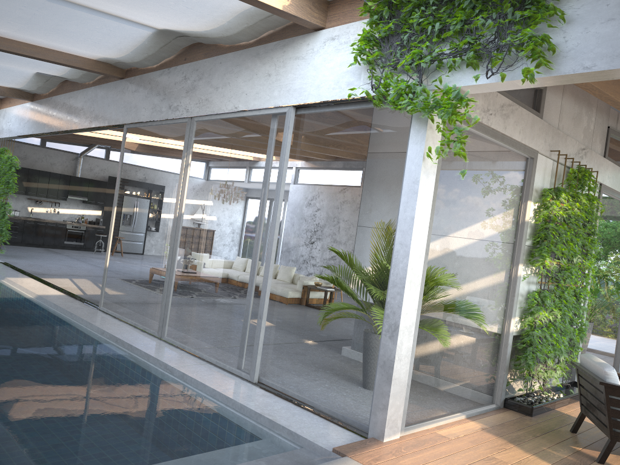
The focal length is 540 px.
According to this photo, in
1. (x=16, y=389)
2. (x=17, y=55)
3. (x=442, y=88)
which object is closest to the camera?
(x=442, y=88)

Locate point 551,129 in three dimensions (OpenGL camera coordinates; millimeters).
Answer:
(2548, 1087, -5655)

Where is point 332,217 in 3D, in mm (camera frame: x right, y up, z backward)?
(204, 133, -4822)

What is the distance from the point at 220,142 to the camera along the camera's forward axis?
6.06 m

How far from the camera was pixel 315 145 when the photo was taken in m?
5.07

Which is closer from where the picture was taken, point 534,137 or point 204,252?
point 534,137

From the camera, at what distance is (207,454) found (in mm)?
3651

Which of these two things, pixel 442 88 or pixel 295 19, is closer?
pixel 442 88

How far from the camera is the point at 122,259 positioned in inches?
294

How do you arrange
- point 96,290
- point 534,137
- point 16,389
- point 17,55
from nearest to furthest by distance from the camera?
point 16,389 → point 534,137 → point 17,55 → point 96,290

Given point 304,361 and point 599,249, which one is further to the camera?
point 599,249

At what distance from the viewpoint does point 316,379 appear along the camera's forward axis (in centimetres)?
476

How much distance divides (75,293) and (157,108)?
369 cm

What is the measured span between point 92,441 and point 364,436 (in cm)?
199

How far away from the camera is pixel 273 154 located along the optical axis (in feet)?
17.6

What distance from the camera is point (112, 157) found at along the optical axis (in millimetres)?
17956

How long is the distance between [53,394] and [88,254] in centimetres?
1255

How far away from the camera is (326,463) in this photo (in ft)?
11.7

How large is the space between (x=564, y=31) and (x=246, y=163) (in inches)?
129

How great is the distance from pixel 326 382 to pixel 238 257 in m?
1.66

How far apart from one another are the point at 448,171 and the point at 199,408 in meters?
2.87

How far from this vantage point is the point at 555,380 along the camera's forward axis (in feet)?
19.3

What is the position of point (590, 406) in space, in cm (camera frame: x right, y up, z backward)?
(247, -153, -473)
